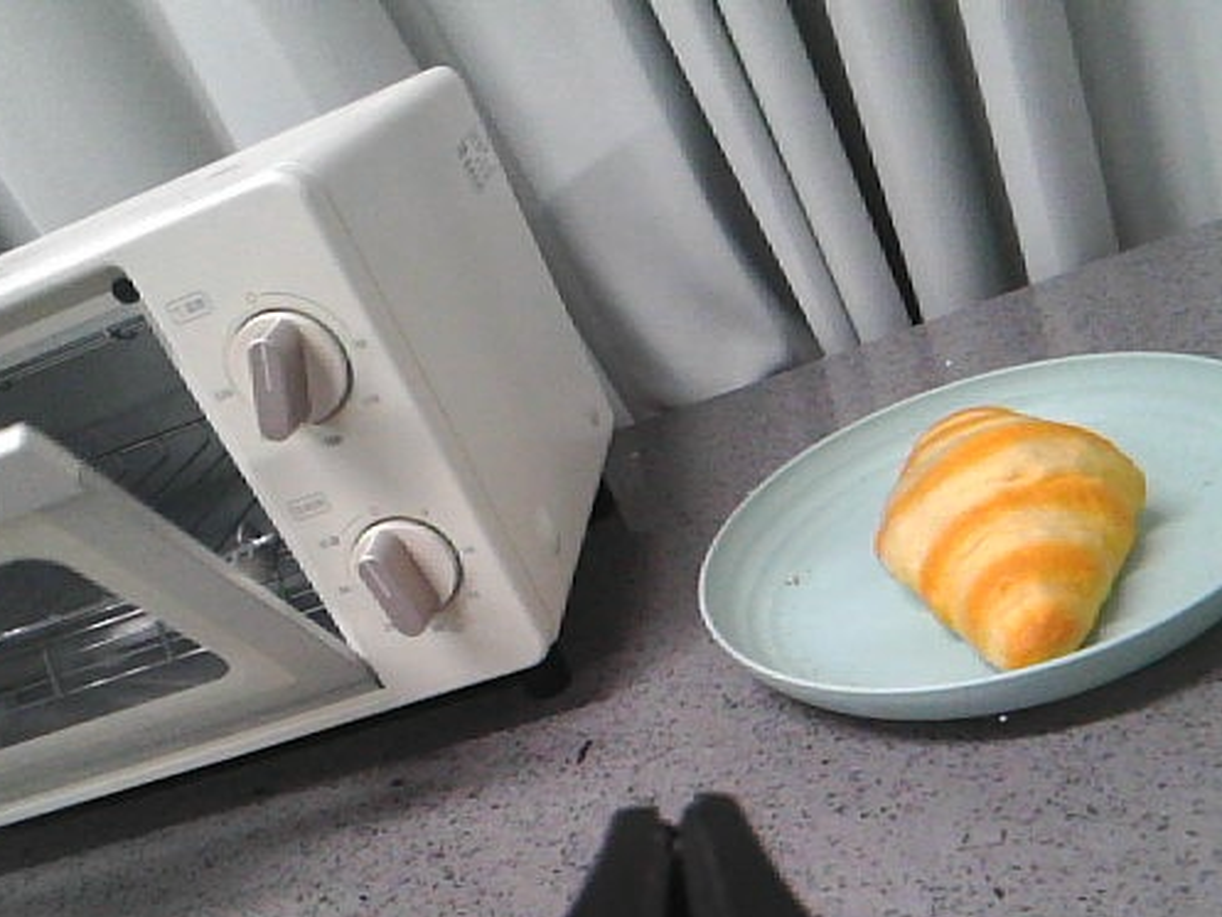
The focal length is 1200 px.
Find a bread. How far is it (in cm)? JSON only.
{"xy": [1009, 522], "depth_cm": 35.4}
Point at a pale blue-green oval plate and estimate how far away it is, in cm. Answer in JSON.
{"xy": [802, 603], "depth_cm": 43.3}
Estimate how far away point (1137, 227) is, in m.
0.630
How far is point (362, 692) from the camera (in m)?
0.425
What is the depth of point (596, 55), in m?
0.597
